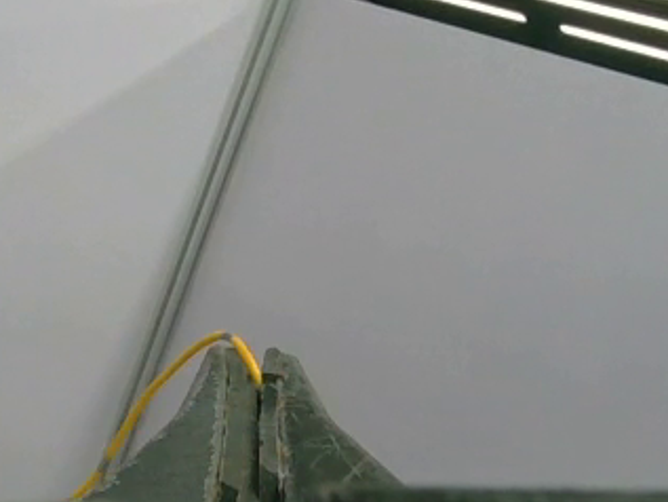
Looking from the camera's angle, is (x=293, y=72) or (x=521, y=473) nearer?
(x=521, y=473)

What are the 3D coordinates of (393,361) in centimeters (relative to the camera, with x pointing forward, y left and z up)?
(101.0, -7.0, -13.4)

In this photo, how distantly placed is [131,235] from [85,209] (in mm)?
100

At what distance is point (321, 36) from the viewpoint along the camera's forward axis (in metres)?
1.130

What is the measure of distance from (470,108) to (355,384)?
0.364 meters

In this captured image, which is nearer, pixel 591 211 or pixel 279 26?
pixel 591 211

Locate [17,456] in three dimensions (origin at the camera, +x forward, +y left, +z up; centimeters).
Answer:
(108.2, 42.7, -27.8)

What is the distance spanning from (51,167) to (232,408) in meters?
0.900

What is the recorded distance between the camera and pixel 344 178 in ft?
3.527

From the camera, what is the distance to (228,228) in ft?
3.807

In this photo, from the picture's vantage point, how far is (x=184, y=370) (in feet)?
3.905

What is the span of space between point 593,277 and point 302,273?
0.367 metres

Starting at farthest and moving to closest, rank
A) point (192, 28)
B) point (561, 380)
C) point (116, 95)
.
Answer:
point (192, 28) → point (116, 95) → point (561, 380)

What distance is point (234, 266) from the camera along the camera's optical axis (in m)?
1.145

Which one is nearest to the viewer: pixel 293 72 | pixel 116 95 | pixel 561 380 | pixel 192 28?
pixel 561 380

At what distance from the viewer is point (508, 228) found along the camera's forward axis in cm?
95.9

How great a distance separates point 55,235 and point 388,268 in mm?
410

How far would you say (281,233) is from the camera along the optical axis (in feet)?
3.656

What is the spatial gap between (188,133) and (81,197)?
0.191m

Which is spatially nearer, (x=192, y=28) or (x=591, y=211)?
(x=591, y=211)

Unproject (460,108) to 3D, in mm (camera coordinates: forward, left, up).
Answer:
(1013, -150, 171)

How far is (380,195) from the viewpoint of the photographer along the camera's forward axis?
1.045 m

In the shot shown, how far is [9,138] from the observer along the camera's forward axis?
88.2 centimetres
